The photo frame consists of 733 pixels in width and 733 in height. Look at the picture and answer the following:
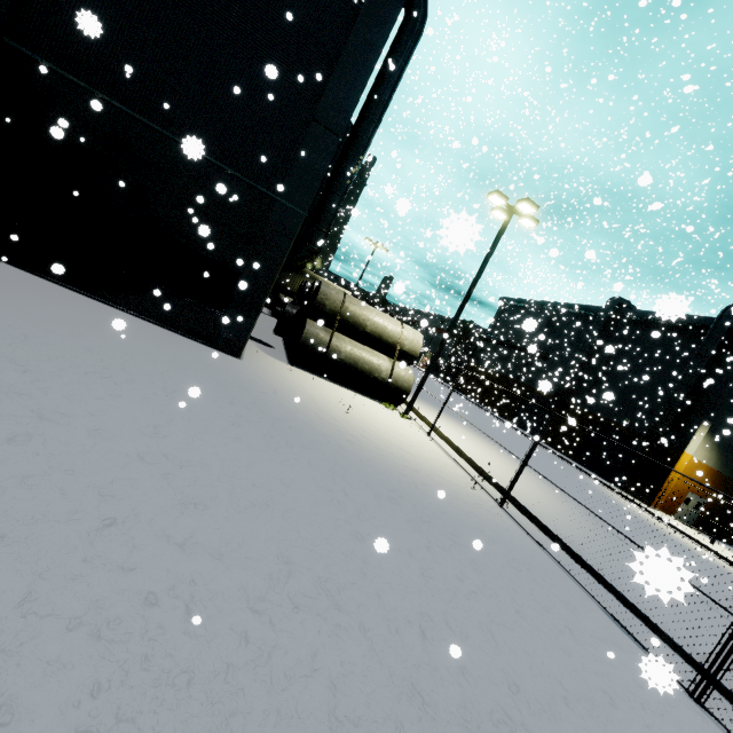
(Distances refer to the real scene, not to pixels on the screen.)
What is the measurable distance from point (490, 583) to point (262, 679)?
4370 mm

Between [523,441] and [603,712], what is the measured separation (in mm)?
30872

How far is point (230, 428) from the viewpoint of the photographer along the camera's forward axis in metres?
6.82

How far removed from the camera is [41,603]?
2.65 m

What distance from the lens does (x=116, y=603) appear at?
114 inches

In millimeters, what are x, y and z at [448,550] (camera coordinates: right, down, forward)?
(1426, 3201, 6383)

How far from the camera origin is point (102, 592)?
292 centimetres

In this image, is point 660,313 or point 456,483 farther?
point 456,483

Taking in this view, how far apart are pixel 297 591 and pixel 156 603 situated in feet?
4.52

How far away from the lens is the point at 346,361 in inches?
614

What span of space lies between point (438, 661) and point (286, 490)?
2.94 meters

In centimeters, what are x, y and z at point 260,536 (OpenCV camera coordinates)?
(-128, 206, 443)

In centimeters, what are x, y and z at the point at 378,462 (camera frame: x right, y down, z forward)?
(29, 234, 897)

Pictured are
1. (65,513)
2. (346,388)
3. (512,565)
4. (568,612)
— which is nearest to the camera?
(65,513)

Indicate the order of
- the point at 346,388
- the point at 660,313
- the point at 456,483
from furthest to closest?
the point at 346,388 > the point at 456,483 > the point at 660,313

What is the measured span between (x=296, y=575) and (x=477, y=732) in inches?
86.1

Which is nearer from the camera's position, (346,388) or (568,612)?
(568,612)

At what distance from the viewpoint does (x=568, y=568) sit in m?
8.31

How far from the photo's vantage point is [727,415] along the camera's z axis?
28.7m

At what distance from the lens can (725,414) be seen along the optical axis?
28578mm

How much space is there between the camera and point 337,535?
5.21 m

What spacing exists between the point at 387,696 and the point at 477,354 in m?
55.3

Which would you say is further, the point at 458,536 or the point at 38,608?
the point at 458,536
